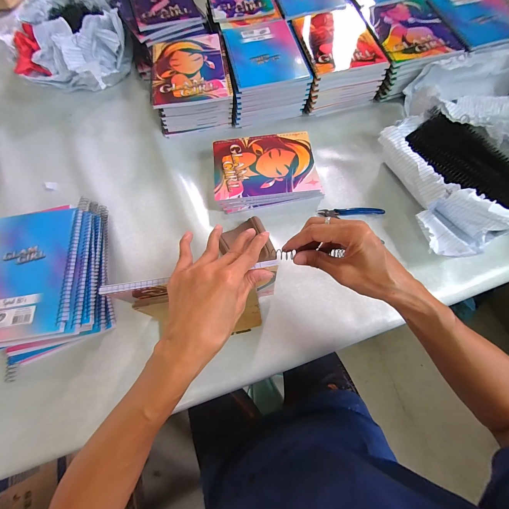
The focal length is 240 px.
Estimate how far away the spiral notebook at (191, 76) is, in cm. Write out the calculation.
Opposite edges: (151, 86), (227, 71)
Real size ≈ 16.2 cm
Size in the image = √((227 − 151)² + (86 − 71)²) = 77 px
Distance = focal length × real size ÷ size in the image = 240 × 16.2 ÷ 77 = 50.5 cm
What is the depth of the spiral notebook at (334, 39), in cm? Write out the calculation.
Opposite edges: (291, 21), (387, 66)
Real size ≈ 23.0 cm
Size in the image = √((387 − 291)² + (66 − 21)²) = 106 px
Distance = focal length × real size ÷ size in the image = 240 × 23.0 ÷ 106 = 52.1 cm
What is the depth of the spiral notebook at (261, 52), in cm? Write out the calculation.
Opposite edges: (230, 64), (300, 51)
Real size ≈ 15.2 cm
Size in the image = √((300 − 230)² + (64 − 51)²) = 71 px
Distance = focal length × real size ÷ size in the image = 240 × 15.2 ÷ 71 = 51.4 cm
